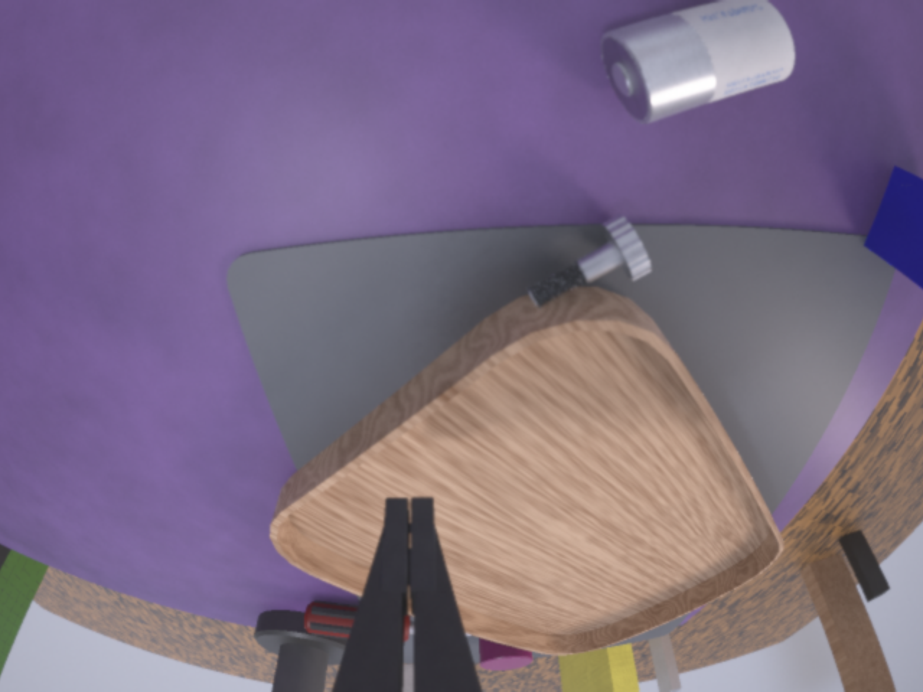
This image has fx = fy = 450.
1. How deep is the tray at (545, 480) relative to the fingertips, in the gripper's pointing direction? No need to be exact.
0.04 m
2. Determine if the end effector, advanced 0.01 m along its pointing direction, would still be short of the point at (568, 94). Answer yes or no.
yes
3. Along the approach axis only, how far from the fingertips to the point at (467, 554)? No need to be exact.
0.05 m
